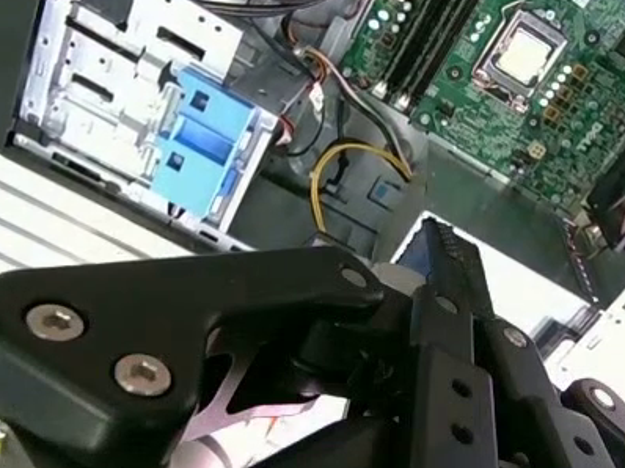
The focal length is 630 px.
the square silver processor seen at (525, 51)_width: 0.049 metres
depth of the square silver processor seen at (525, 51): 0.469 metres
